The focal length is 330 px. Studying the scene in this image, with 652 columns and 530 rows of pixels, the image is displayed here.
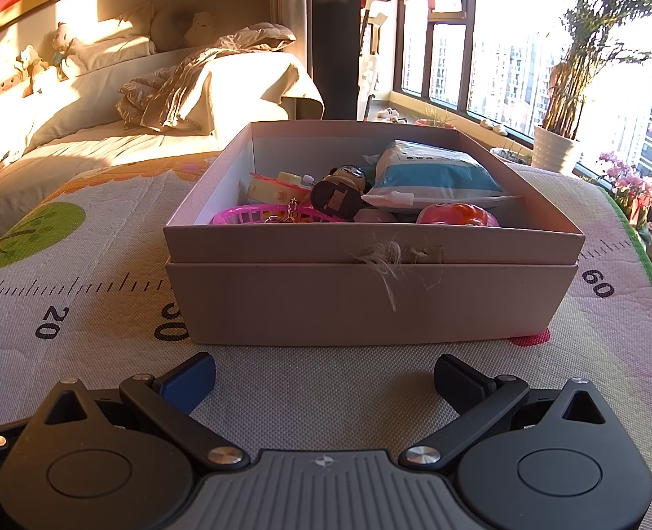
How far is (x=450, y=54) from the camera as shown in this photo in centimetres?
263.1

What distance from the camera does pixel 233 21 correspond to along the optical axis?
45.66 inches

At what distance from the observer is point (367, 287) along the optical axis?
0.458ft

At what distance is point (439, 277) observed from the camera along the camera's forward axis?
0.448ft

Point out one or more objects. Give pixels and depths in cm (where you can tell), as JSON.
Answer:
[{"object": "blue packet", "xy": [432, 176], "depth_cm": 19.1}, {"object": "cardboard box", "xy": [374, 288], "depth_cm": 14.0}, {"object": "ruler-print mat", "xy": [94, 253], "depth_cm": 23.1}, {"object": "pink basket", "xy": [248, 216]}]

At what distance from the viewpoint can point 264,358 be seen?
0.157 m

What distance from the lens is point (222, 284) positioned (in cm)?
13.8

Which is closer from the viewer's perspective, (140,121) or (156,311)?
(156,311)

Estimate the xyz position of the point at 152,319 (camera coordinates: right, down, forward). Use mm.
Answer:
(-102, 31, 176)

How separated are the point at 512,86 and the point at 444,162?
9.059 feet

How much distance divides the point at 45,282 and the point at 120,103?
3.652 ft

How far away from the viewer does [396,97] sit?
351.5 centimetres

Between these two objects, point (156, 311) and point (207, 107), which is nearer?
point (156, 311)

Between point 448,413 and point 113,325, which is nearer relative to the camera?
point 448,413

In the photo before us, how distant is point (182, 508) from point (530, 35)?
2.906 m

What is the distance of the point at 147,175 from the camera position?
35.4cm

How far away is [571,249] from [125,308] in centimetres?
25.0

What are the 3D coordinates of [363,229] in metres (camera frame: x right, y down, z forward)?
(0.014, -0.013, 0.125)
